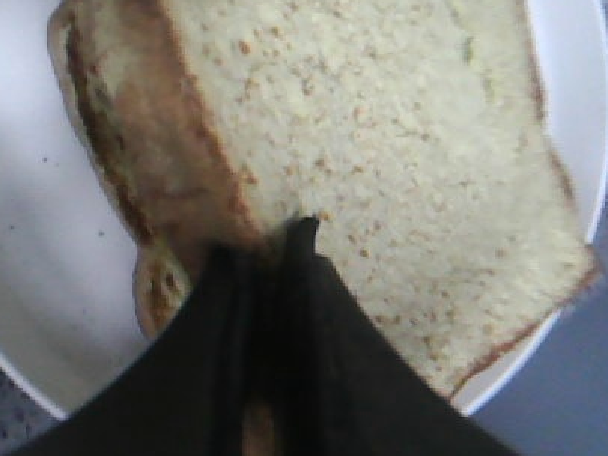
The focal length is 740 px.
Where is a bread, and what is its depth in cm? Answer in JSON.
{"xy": [291, 30], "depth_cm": 13.7}
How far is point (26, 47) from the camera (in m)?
0.169
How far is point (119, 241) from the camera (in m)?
0.177
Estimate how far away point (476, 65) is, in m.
0.158
